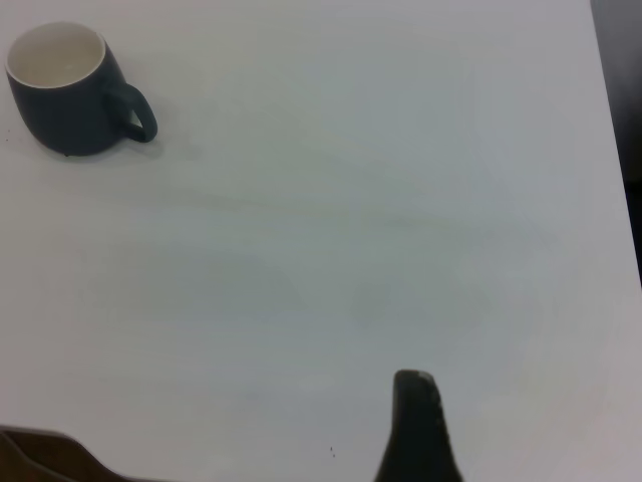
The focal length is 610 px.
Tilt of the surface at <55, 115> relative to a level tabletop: 89 degrees
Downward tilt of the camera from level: 60 degrees
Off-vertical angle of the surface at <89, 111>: 2 degrees
